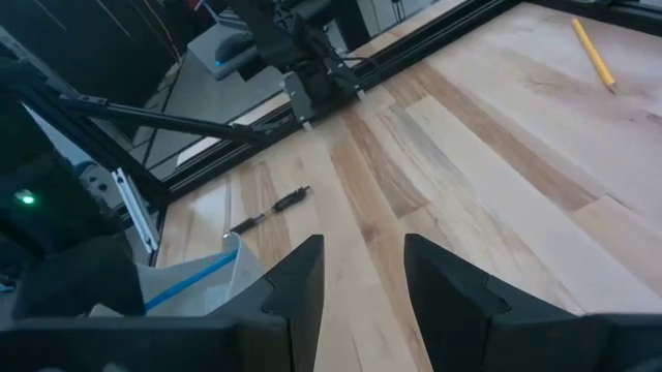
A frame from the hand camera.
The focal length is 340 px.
**Question:** Give the depth of pixel 233,96 relative to the camera.
**Answer:** about 128.8 inches

**Question:** Can you tell me which is farther away, pixel 18,173 or pixel 568,175?
**Answer:** pixel 568,175

**Question:** How far off is pixel 495,119 from whoever took this picture?
**Answer:** about 16.0 inches

**Question:** I'd like to know the distance between pixel 495,119 and pixel 127,51.
**Answer:** about 178.6 inches

**Question:** Is pixel 127,51 more in the foreground than pixel 342,28? (yes/no)
**Answer:** no

**Question:** Tell me the distance from the viewpoint to pixel 143,114.
**Answer:** about 20.5 inches

